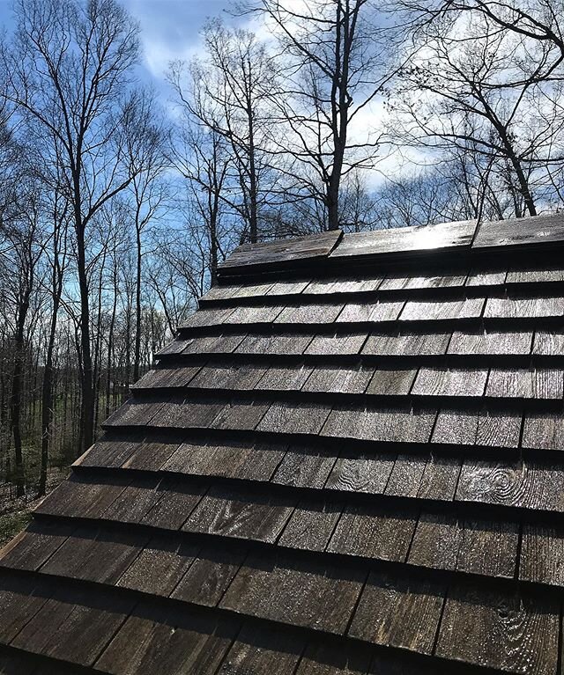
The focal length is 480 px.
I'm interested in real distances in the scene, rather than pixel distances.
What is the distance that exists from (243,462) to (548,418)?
1.02m

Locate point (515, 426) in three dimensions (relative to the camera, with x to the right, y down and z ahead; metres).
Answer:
(0.74, 0.28, 1.51)

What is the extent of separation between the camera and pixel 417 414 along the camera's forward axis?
5.47ft

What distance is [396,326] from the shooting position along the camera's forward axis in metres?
2.11

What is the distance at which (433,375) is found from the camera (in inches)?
70.7

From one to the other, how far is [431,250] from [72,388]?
3235cm

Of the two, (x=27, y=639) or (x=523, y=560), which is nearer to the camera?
(x=523, y=560)

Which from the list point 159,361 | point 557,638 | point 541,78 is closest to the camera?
point 557,638

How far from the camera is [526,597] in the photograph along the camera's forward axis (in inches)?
44.3

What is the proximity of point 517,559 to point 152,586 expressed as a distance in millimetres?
1023

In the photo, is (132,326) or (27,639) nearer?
(27,639)

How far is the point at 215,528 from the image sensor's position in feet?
4.99

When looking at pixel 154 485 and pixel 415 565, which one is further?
pixel 154 485

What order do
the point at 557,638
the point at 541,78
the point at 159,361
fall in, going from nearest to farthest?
the point at 557,638 → the point at 159,361 → the point at 541,78

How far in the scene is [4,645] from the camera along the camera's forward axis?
144 cm

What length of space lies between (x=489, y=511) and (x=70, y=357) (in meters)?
29.3

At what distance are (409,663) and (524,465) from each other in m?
0.64

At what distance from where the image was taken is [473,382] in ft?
5.60

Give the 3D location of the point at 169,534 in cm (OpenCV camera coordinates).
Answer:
(-37, 65, 157)

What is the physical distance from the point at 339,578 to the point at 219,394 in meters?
1.00

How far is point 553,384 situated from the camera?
1.60 m

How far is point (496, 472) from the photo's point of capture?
4.60ft

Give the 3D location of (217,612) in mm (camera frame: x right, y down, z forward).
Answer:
(-178, 756, 1312)
